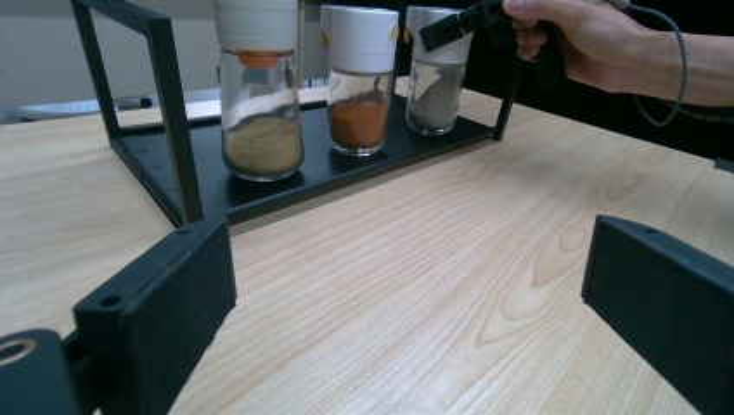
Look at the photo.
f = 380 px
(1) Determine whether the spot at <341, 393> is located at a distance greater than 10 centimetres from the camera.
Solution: Yes.
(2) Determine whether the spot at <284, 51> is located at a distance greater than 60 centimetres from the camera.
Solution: No.
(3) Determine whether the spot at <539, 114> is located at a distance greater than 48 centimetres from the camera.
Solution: Yes.
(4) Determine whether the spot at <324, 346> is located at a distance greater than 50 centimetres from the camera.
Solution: No.
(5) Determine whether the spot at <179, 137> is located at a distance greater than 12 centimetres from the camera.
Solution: Yes.
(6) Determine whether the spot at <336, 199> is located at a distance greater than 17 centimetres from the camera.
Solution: Yes.
